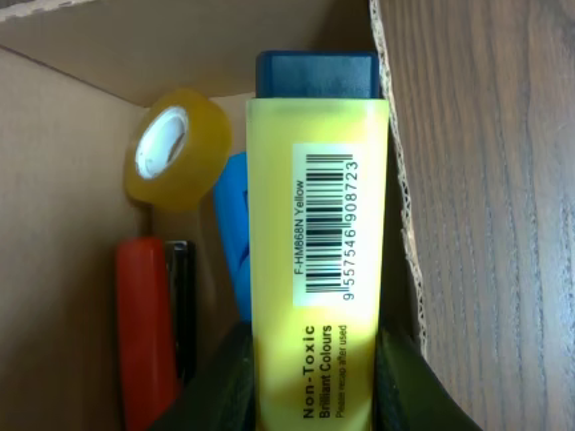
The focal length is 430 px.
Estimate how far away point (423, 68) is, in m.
0.203
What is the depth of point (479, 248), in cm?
19.1
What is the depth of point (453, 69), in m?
0.200
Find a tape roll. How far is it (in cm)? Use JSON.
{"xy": [177, 153], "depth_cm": 19.4}
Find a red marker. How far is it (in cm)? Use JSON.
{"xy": [145, 329], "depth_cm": 18.4}
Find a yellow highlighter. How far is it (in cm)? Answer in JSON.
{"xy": [317, 111], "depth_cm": 7.4}
